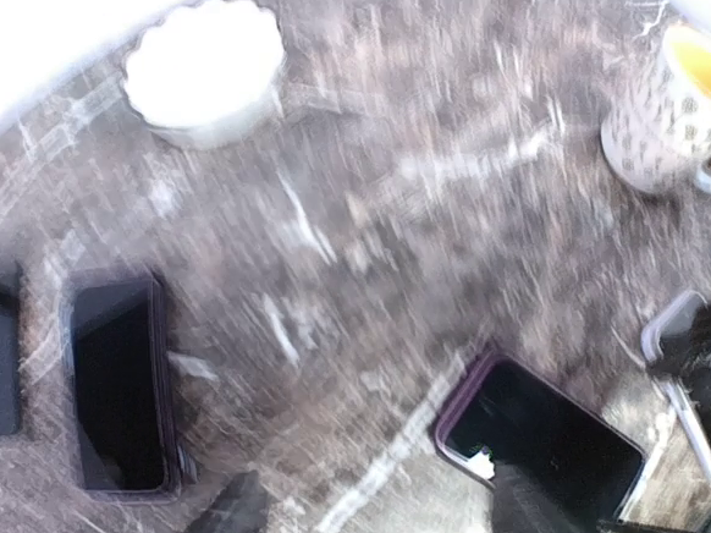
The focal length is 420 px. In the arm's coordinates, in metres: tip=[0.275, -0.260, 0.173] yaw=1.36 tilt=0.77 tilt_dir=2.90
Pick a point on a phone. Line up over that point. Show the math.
Phone: at (505, 415)
Going straight down, the gripper lands at: (366, 447)
Error right in the image ≈ 0.083 m
Error up in the image ≈ 0.017 m
Image right, in the arm's axes = (cos(yaw), sin(yaw)) = (cos(1.36), sin(1.36)) = (0.209, 0.978)
Image up, in the arm's axes = (-sin(yaw), cos(yaw)) = (-0.978, 0.209)
Move = error right × image right + error up × image up = 0.083 × (0.209, 0.978) + 0.017 × (-0.978, 0.209) = (0.001, 0.085) m
Target = tip + move = (0.275, -0.260) + (0.001, 0.085) = (0.276, -0.175) m
Length of the move = √(0.001² + 0.085²) = 0.085 m
Lined up before moving (within 0.02 m)? 0.085 ≥ 0.02, so no
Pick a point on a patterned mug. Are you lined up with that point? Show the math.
Patterned mug: at (678, 111)
Going straight down, the gripper lands at: (366, 447)
Error right in the image ≈ 0.214 m
Error up in the image ≈ 0.192 m
Image right, in the arm's axes = (cos(yaw), sin(yaw)) = (cos(1.36), sin(1.36)) = (0.209, 0.978)
Image up, in the arm's axes = (-sin(yaw), cos(yaw)) = (-0.978, 0.209)
Move = error right × image right + error up × image up = 0.214 × (0.209, 0.978) + 0.192 × (-0.978, 0.209) = (-0.143, 0.249) m
Target = tip + move = (0.275, -0.260) + (-0.143, 0.249) = (0.132, -0.011) m
Length of the move = √((-0.143)² + 0.249²) = 0.287 m
Lined up (within 0.02 m)? 0.287 ≥ 0.02, so no
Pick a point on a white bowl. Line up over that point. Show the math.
White bowl: at (203, 69)
Going straight down, the gripper lands at: (366, 447)
Error right in the image ≈ -0.134 m
Error up in the image ≈ 0.284 m
Image right, in the arm's axes = (cos(yaw), sin(yaw)) = (cos(1.36), sin(1.36)) = (0.209, 0.978)
Image up, in the arm's axes = (-sin(yaw), cos(yaw)) = (-0.978, 0.209)
Move = error right × image right + error up × image up = -0.134 × (0.209, 0.978) + 0.284 × (-0.978, 0.209) = (-0.306, -0.072) m
Target = tip + move = (0.275, -0.260) + (-0.306, -0.072) = (-0.031, -0.332) m
Length of the move = √((-0.306)² + (-0.072)²) = 0.314 m
Lined up before moving (within 0.02 m)? 0.314 ≥ 0.02, so no
